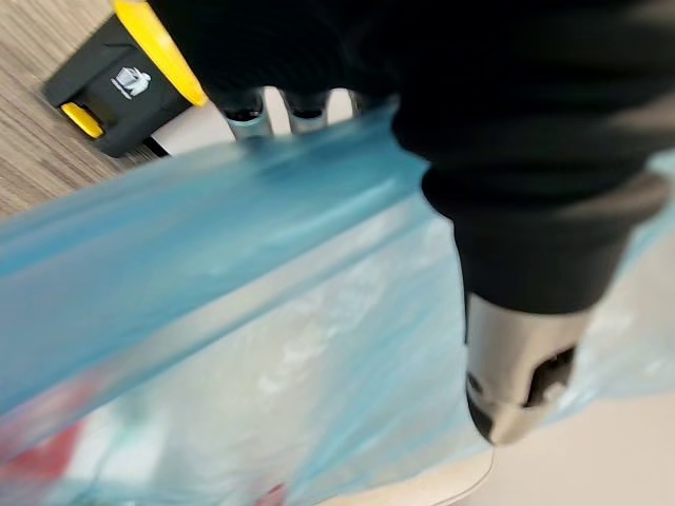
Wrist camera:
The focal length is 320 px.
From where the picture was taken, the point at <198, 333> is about 127 millimeters away.
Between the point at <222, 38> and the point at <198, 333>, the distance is 101 millimeters.
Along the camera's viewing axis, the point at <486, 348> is 68 millimeters out.
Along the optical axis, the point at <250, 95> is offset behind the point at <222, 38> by 26 millimeters.
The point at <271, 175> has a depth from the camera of 101 millimeters.
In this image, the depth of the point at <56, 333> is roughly 102 millimeters.
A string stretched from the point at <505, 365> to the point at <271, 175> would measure 82 millimeters.
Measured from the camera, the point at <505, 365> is 68 millimeters away.
